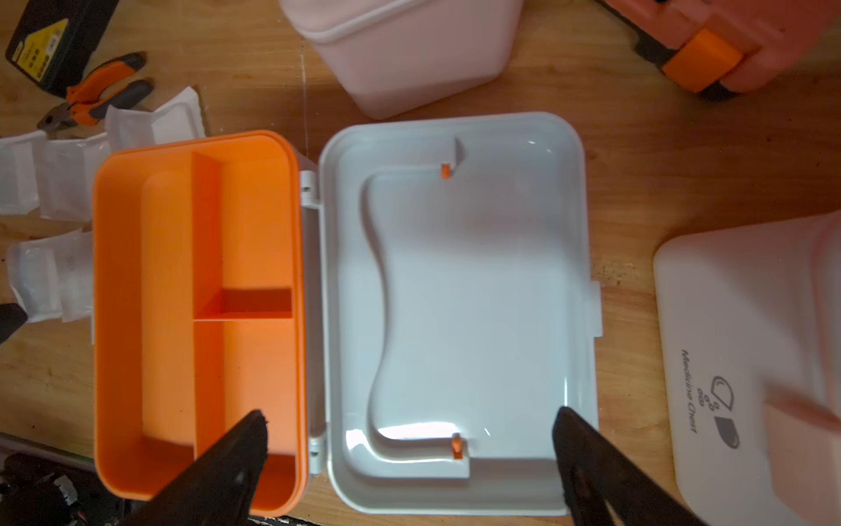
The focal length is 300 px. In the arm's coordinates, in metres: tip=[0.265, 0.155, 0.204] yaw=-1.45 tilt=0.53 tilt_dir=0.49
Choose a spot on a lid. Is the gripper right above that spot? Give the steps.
Lid: pixel (462, 311)
Spot straight below the gripper: (445, 344)
Offset right in the image ≈ 0.011 m
Offset up in the image ≈ 0.021 m
Image right, in the arm's axes = (cos(yaw), sin(yaw)) = (cos(-1.45), sin(-1.45)) = (0.121, -0.993)
Image up, in the arm's axes = (-sin(yaw), cos(yaw)) = (0.993, 0.121)
Move = offset right × image right + offset up × image up = 0.011 × (0.121, -0.993) + 0.021 × (0.993, 0.121) = (0.022, -0.008) m
Goal = tip + move = (0.265, 0.155) + (0.022, -0.008) = (0.287, 0.147) m
Length of the move = √(0.022² + (-0.008)²) = 0.023 m
Lined up (within 0.02 m)? 0.023 ≥ 0.02, so no
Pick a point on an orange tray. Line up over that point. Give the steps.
Orange tray: pixel (199, 351)
Spot straight below the gripper: (445, 344)
Offset right in the image ≈ -0.160 m
Offset up in the image ≈ -0.006 m
Image right, in the arm's axes = (cos(yaw), sin(yaw)) = (cos(-1.45), sin(-1.45)) = (0.121, -0.993)
Image up, in the arm's axes = (-sin(yaw), cos(yaw)) = (0.993, 0.121)
Move = offset right × image right + offset up × image up = -0.160 × (0.121, -0.993) + (-0.006) × (0.993, 0.121) = (-0.025, 0.158) m
Goal = tip + move = (0.265, 0.155) + (-0.025, 0.158) = (0.240, 0.313) m
Length of the move = √((-0.025)² + 0.158²) = 0.160 m
Lined up before the move (within 0.02 m)? 0.160 ≥ 0.02, so no
